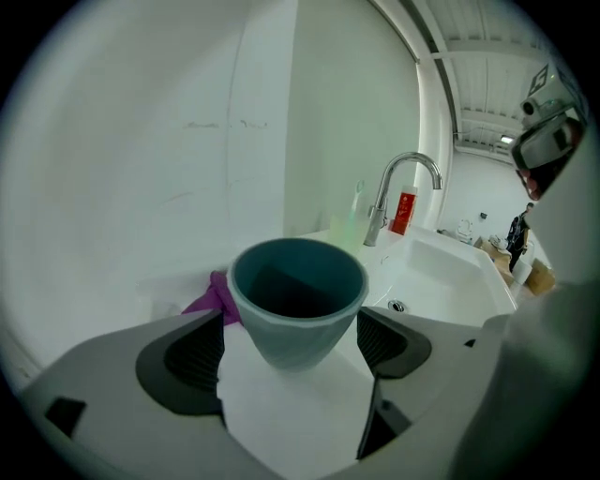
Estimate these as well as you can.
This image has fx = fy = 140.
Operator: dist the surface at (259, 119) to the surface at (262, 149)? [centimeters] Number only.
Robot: 4.9
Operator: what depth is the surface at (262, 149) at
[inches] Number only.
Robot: 7.7
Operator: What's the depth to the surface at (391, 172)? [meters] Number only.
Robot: 0.298
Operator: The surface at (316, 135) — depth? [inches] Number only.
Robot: 15.5
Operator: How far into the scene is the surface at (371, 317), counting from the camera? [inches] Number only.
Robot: 4.0
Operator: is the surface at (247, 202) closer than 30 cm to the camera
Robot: Yes.
